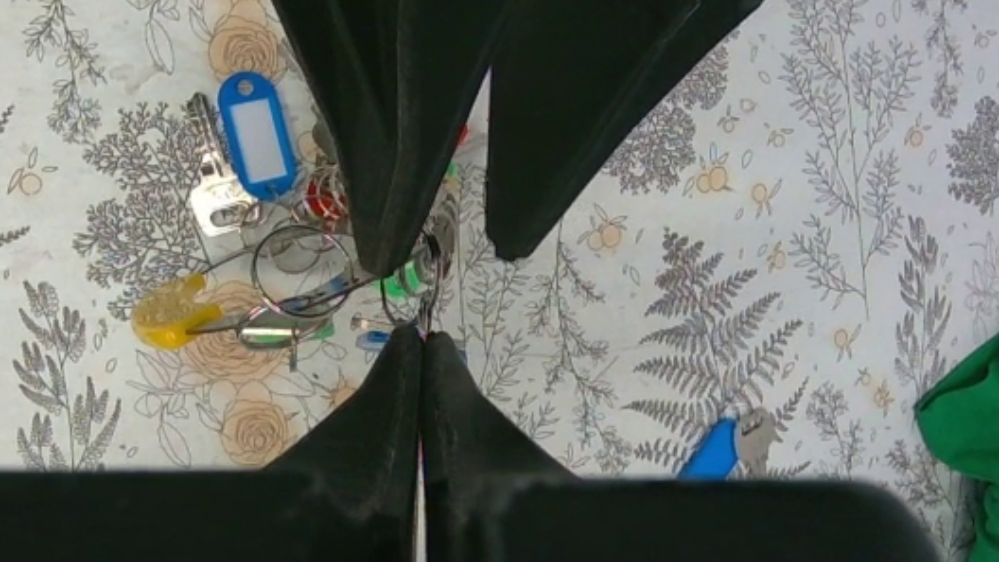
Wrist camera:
If this photo were mirrored left to right, would the part of the green cloth located at [973, 417] end up on the right half? Answer: no
Suppose the picture is shown in a mirror. Does the green cloth located at [973, 417] then appear on the left? Answer: yes
